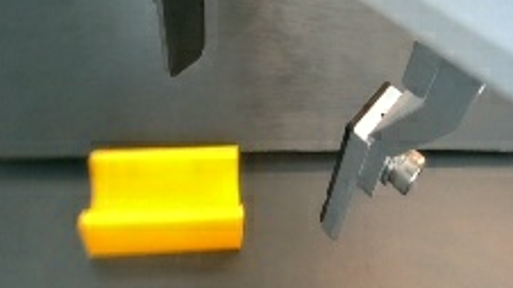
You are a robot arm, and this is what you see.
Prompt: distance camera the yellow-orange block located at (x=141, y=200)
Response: Maybe 0.240 meters.

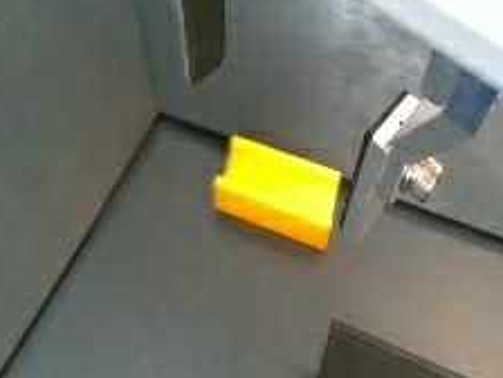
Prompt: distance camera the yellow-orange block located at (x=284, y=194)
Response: Maybe 0.307 meters.

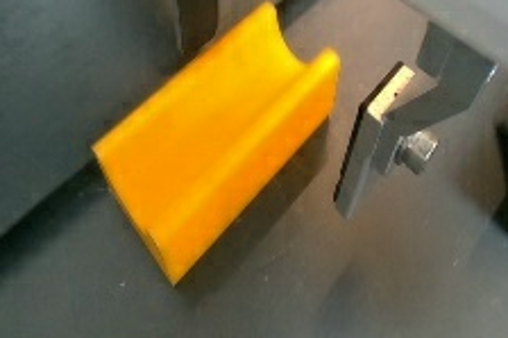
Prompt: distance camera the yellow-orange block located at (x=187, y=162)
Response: Maybe 0.150 meters.

